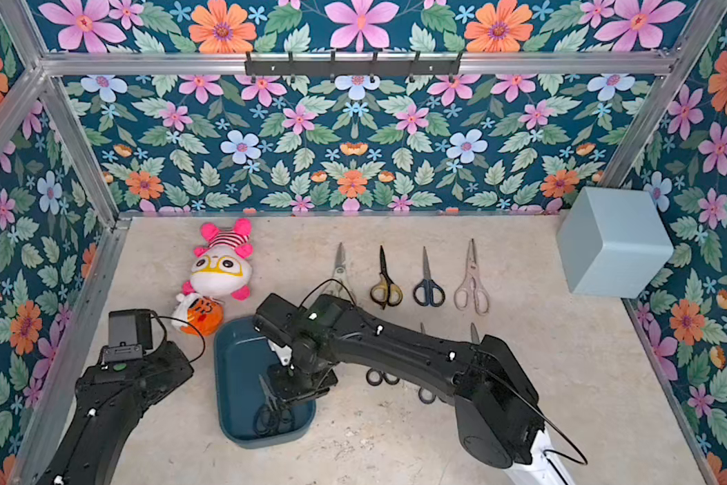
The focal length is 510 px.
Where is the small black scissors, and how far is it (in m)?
(429, 291), 1.081 m
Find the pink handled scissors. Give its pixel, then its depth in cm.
(472, 293), 108.6 cm
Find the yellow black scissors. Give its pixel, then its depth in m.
(386, 292), 1.074 m
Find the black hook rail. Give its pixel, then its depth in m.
(291, 68), 0.942 m
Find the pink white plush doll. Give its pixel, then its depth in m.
(220, 269), 1.031 m
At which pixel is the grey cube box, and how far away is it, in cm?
(613, 242), 96.9 cm
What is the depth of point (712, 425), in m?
0.902
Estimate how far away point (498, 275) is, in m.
1.117
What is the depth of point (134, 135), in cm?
109.7
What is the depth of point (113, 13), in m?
0.893
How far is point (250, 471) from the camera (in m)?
0.860
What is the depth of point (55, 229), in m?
1.054
